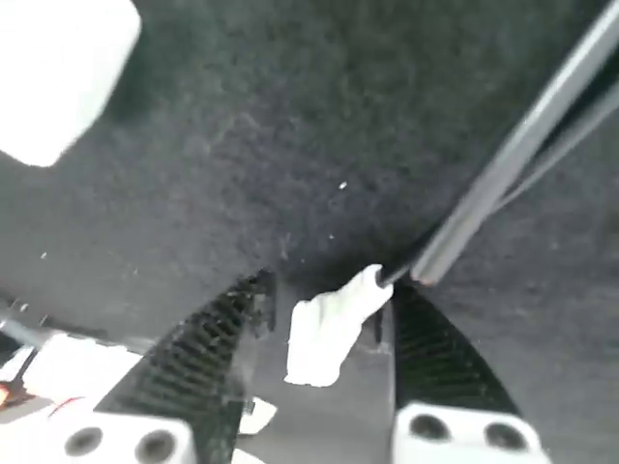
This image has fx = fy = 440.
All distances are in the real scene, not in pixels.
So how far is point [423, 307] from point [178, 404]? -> That's roughly 0.062 m.
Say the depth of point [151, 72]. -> I'd estimate 0.087 m.
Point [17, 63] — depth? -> 0.078 m.
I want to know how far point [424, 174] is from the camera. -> Maybe 0.087 m.
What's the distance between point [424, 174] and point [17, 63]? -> Somewhere around 0.077 m.
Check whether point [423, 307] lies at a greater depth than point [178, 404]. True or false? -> true
